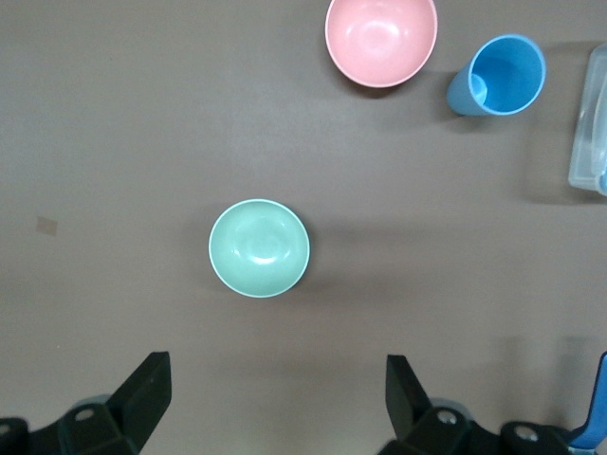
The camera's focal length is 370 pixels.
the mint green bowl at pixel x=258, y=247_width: 140 mm
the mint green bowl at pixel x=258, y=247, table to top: 33 mm
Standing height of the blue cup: 103 mm
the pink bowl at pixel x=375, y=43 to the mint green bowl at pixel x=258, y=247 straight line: 324 mm
